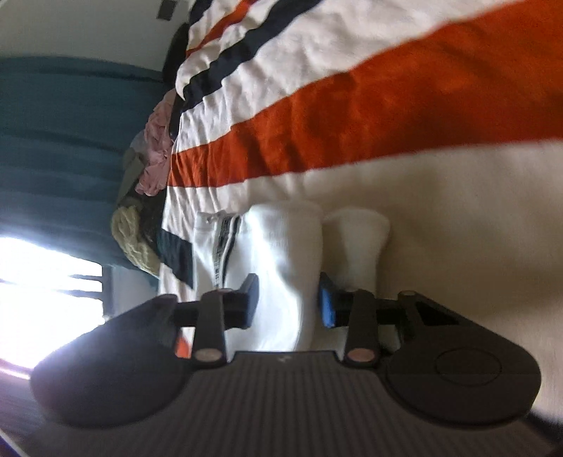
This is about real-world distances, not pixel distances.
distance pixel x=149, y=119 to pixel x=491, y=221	1526 millimeters.
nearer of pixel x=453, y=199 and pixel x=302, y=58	Pixel x=453, y=199.
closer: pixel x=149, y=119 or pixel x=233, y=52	Pixel x=233, y=52.
